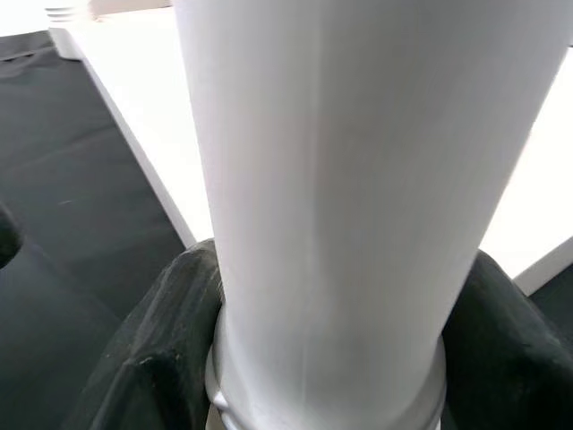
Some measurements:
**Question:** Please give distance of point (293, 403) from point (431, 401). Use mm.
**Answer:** 25 mm

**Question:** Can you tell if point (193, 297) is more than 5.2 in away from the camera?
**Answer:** No

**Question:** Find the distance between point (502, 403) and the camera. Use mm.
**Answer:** 58 mm

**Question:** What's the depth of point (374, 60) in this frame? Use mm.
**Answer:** 44 mm

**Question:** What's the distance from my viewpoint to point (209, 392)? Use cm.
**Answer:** 6.5 cm

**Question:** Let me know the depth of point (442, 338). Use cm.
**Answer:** 6.7 cm

